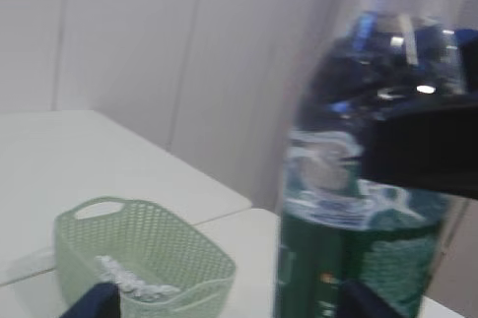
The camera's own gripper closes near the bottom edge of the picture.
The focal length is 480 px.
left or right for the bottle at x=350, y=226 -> right
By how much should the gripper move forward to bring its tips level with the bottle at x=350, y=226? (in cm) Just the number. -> 4.6
